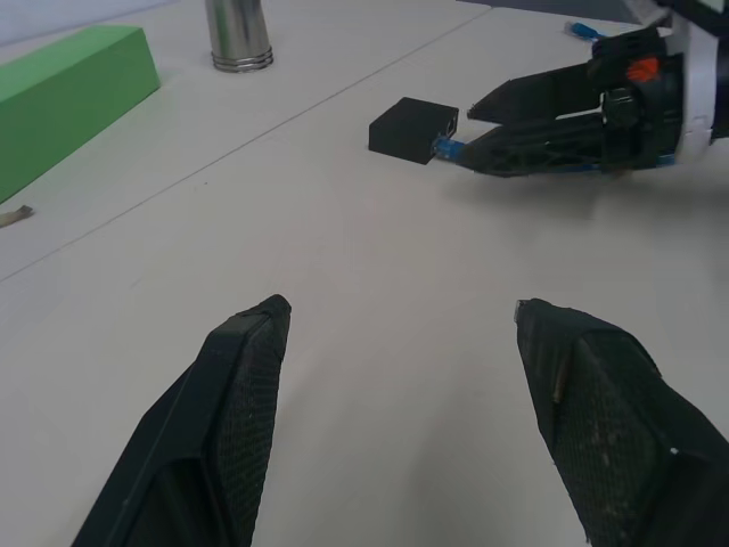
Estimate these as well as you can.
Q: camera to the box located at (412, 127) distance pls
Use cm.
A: approx. 29.7 centimeters
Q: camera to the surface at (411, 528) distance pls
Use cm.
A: approx. 13.5 centimeters
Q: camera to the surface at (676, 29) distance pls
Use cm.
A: approx. 19.4 centimeters
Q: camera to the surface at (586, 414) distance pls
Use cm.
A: approx. 7.1 centimeters
